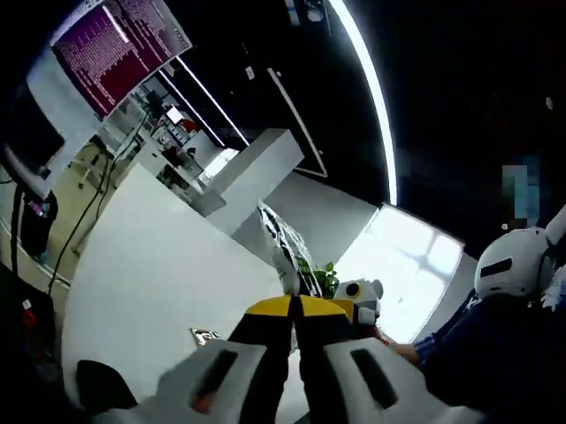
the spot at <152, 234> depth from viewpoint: 41.0 centimetres
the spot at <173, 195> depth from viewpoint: 94.5 centimetres
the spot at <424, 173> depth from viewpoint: 198.6 centimetres
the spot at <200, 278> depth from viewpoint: 45.3 centimetres
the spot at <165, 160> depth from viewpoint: 190.8 centimetres
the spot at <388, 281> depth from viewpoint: 235.5 centimetres
